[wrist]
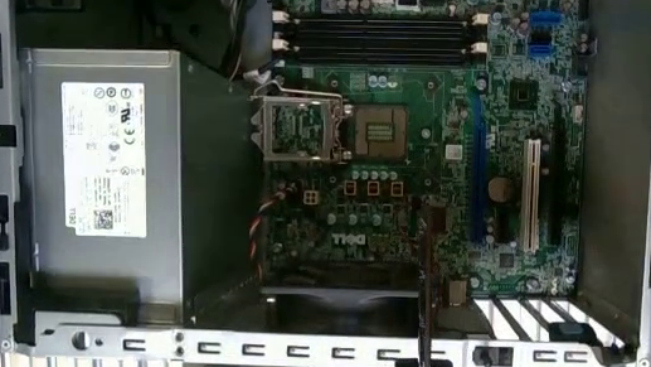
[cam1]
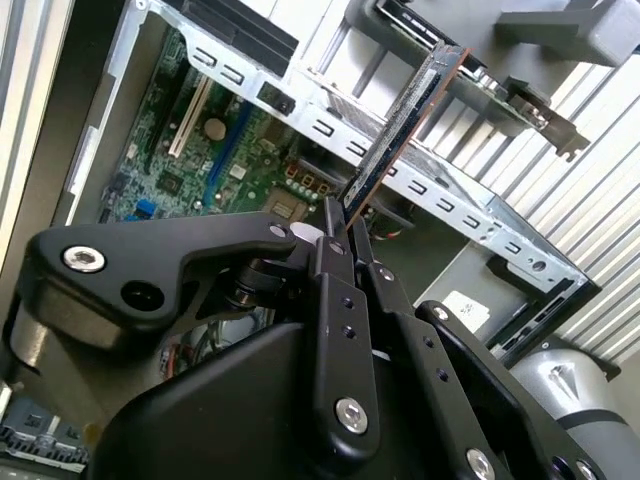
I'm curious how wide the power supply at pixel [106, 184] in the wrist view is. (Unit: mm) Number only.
145
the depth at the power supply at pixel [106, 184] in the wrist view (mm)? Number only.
253
